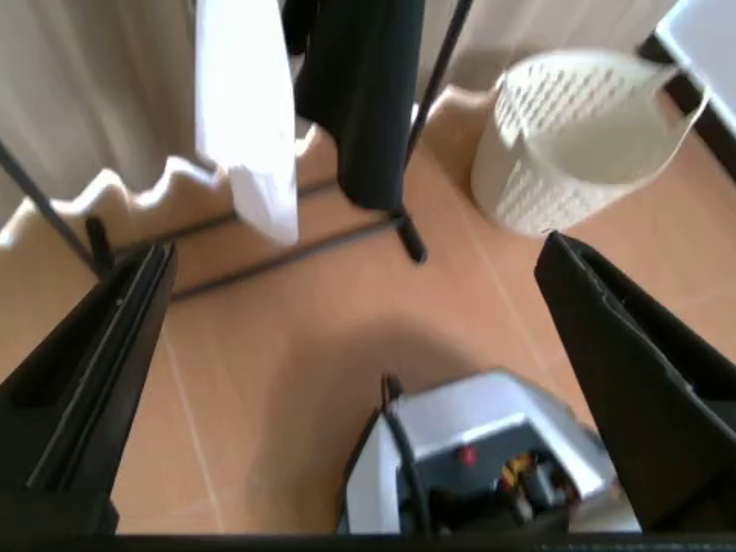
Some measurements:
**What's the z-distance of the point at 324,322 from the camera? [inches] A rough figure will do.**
~48in

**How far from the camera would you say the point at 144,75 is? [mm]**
~947mm

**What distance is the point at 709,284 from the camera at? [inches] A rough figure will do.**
~55in

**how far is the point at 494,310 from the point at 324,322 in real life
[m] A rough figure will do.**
~0.43m

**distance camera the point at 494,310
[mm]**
~1288mm

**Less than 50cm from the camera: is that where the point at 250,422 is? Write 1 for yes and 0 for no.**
0

